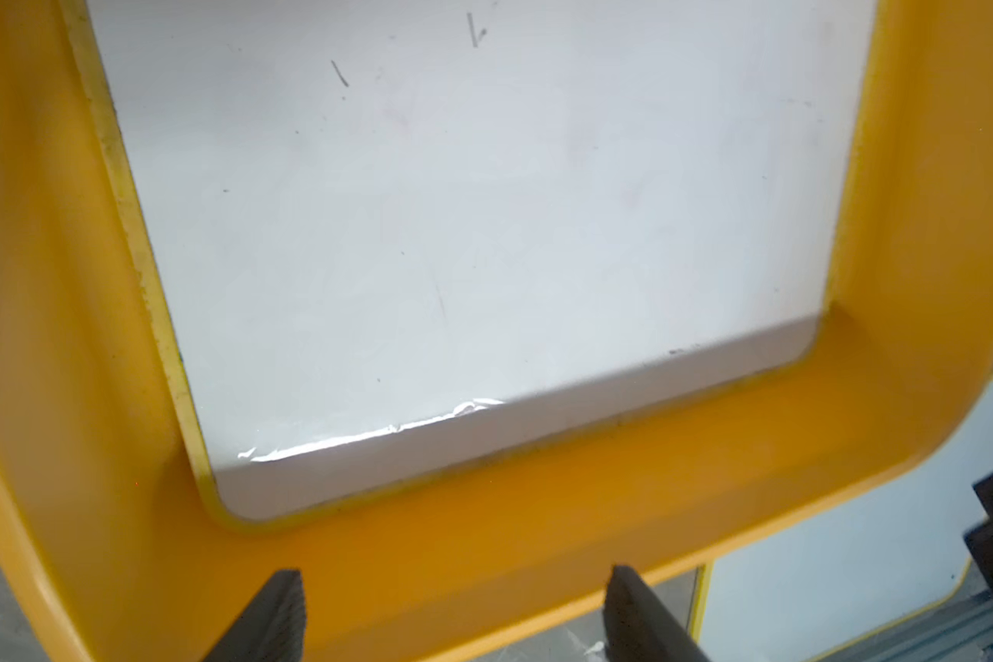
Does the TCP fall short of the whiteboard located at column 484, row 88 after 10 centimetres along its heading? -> yep
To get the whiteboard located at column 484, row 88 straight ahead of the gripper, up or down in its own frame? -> up
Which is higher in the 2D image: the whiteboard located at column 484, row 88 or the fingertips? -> the whiteboard located at column 484, row 88
